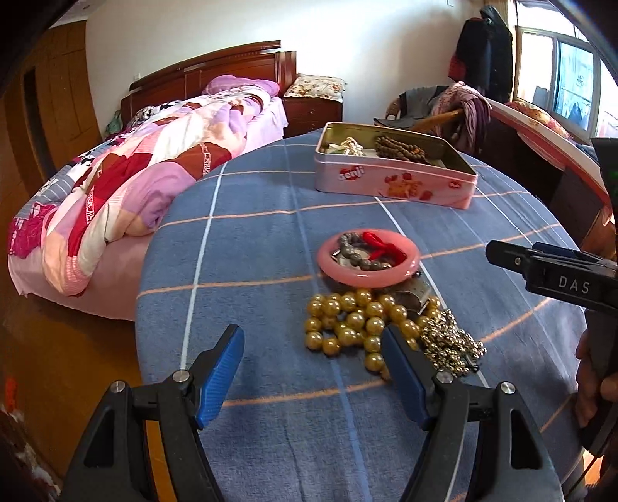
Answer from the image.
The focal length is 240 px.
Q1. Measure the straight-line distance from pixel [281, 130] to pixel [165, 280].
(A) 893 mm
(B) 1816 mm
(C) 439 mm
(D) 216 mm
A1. B

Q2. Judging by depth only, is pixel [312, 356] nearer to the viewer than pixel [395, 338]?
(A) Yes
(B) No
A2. B

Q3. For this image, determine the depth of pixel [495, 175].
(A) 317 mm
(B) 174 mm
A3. A

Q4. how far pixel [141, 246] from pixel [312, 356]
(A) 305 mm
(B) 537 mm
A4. B

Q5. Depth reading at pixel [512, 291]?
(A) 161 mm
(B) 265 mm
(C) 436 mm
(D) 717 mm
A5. A

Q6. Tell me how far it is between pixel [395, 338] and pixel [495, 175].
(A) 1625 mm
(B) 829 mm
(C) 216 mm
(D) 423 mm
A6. D

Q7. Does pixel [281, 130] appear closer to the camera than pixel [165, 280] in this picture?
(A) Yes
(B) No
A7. B

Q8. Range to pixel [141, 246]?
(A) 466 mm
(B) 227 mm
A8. A

